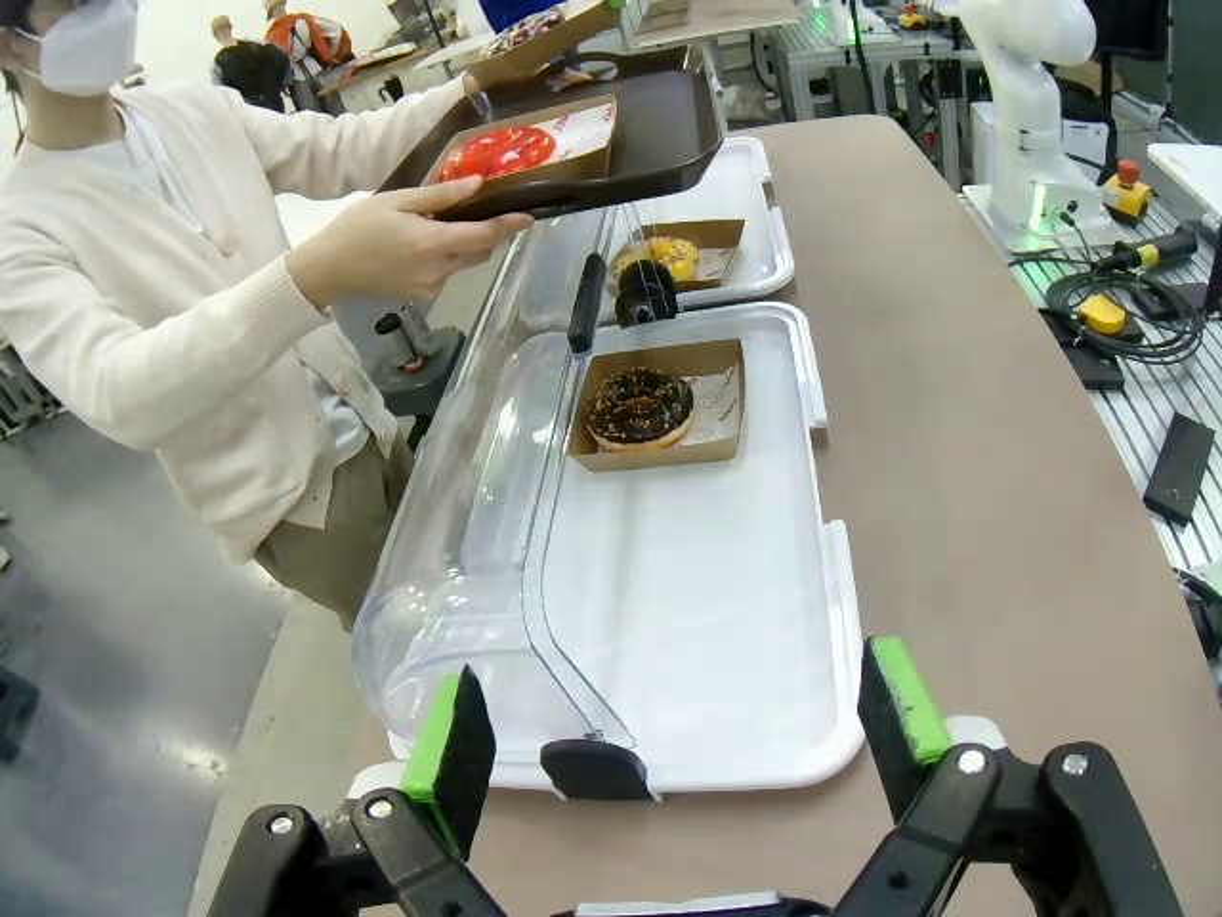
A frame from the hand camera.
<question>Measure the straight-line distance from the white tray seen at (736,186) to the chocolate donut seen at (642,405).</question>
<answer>approximately 18.4 inches</answer>
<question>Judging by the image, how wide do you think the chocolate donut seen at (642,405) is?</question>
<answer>approximately 3.6 inches</answer>
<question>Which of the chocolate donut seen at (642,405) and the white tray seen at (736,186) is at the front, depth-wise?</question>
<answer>the chocolate donut</answer>
